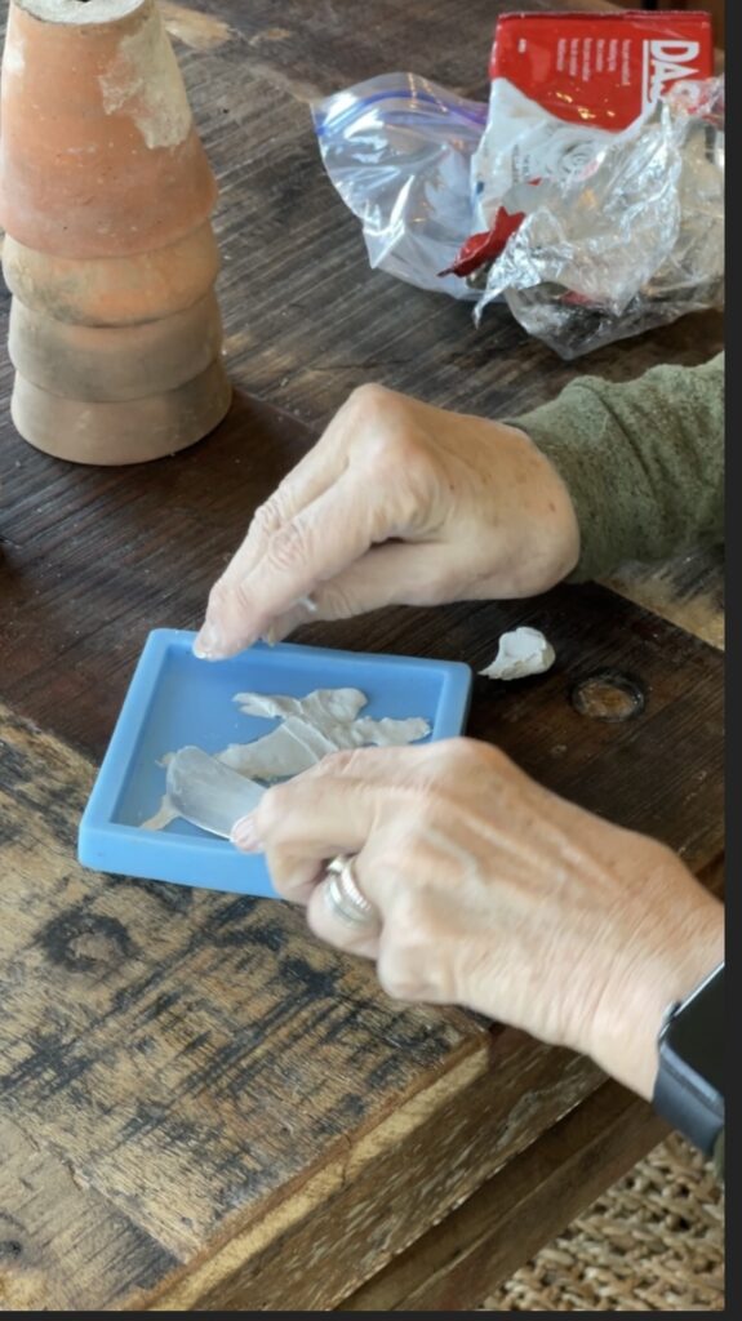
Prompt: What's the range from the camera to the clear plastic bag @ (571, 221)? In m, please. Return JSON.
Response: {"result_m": 1.172}

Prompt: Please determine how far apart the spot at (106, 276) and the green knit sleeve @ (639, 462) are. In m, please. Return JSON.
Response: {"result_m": 0.227}

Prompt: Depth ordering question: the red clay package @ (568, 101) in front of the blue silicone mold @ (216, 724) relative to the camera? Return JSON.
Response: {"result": false}

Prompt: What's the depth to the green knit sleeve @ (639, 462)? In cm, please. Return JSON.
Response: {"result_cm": 107.8}

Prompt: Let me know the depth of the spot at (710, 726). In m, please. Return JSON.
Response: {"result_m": 1.005}

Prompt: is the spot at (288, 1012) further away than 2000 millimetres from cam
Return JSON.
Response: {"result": false}

